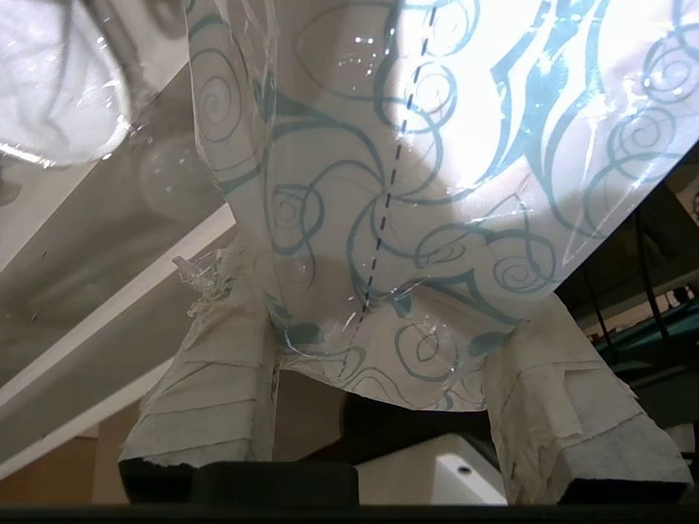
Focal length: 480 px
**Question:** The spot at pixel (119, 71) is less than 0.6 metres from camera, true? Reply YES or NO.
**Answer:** YES

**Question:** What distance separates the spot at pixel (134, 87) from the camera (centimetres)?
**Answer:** approx. 30.8 centimetres

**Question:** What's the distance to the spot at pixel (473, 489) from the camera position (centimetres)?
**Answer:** approx. 36.7 centimetres

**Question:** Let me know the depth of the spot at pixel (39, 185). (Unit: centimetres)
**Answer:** approx. 38.6 centimetres

